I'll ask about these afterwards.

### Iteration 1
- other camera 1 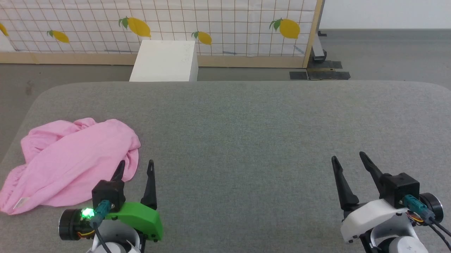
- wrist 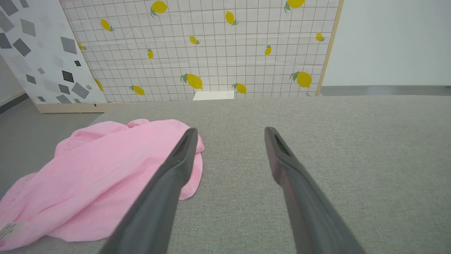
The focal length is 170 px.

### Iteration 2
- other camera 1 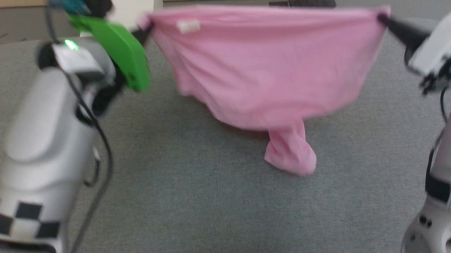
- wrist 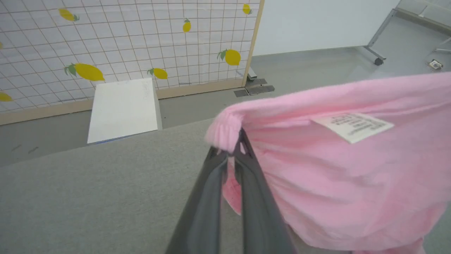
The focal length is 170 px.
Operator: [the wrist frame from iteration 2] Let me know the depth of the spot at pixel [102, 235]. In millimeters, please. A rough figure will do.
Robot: Roughly 229mm
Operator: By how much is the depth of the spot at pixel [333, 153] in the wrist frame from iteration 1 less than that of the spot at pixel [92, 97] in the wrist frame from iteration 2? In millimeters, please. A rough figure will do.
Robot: 460mm
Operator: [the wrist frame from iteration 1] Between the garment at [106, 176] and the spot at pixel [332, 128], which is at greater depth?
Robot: The spot at pixel [332, 128]
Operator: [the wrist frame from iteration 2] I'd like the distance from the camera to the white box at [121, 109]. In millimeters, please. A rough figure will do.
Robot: Roughly 645mm
